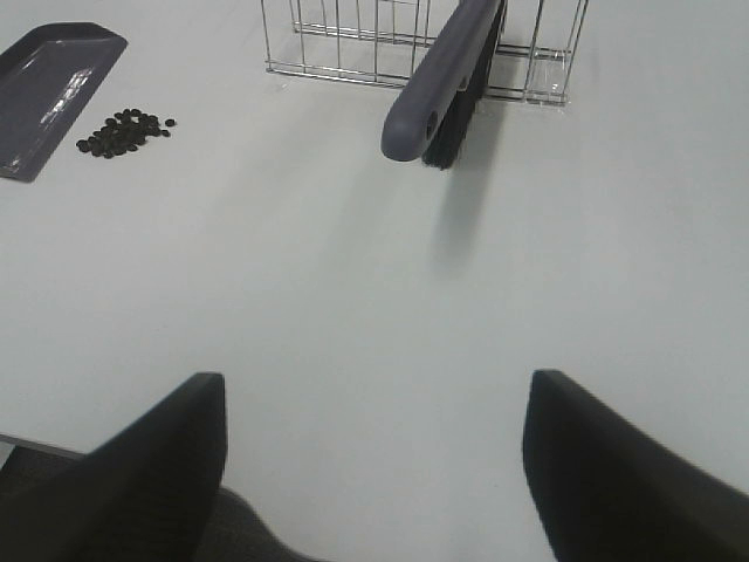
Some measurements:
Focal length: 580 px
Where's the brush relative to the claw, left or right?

right

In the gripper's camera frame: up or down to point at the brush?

up

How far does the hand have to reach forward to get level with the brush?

271 millimeters

